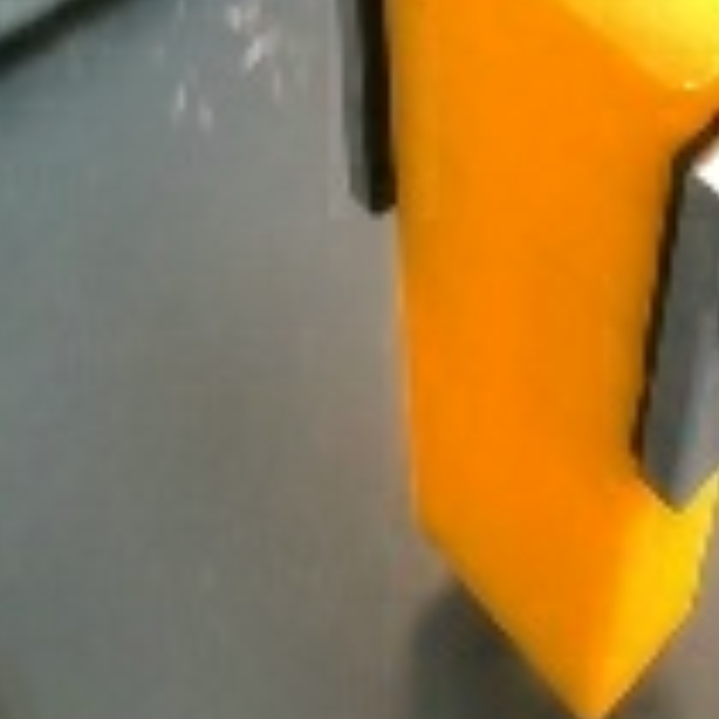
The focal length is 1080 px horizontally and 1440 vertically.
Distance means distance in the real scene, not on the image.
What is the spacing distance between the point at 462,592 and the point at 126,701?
2.59 inches

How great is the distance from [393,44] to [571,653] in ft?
0.254

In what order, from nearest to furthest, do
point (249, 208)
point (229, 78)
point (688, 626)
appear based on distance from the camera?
point (688, 626), point (249, 208), point (229, 78)

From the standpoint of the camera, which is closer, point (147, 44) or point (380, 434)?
point (380, 434)

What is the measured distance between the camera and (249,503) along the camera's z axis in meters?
0.227

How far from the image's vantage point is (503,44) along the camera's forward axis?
123 millimetres

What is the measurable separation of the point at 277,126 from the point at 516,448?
15.4 cm

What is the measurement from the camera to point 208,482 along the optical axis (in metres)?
0.231

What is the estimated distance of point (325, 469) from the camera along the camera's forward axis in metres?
0.230

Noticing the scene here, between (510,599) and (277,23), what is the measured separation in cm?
17.9

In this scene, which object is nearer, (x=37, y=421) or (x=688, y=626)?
(x=688, y=626)

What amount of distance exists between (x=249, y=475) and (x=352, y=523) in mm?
24

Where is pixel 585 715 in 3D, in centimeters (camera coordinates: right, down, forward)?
(3.9, 4.6, 17.8)

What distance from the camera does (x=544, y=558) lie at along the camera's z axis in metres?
0.164

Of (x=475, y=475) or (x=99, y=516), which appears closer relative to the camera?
(x=475, y=475)

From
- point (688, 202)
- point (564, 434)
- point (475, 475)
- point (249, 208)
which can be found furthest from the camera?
point (249, 208)

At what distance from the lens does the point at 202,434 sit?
9.37 inches

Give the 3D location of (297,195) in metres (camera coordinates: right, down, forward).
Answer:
(-0.015, -0.031, 0.278)

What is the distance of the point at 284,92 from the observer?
0.989 feet

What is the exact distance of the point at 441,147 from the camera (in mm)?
142

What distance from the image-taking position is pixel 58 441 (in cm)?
24.0

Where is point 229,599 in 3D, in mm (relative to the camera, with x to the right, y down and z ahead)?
(-25, 36, 214)

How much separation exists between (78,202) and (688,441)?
0.196 metres
